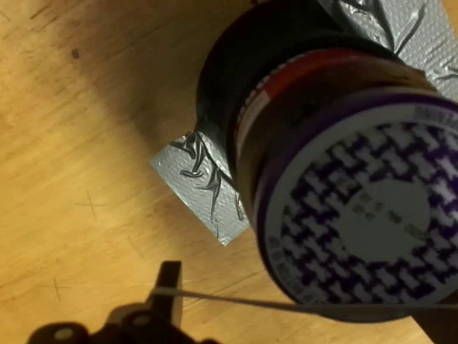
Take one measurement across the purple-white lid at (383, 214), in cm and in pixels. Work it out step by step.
Physical span ≈ 6.0 cm
Endpoints: (383, 89), (383, 302)
Apparent span = 302 - 89 = 213 px
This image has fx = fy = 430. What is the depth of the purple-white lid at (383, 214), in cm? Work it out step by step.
Depth = focal length × physical span / apparent span = 430 × 6.0 / 213 = 12.1 cm
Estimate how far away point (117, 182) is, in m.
0.250
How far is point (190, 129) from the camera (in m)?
0.236
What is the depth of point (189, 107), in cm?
23.0
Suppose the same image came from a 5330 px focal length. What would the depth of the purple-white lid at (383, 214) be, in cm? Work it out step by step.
Depth = focal length × physical span / apparent span = 5330 × 6.0 / 213 = 150.1 cm
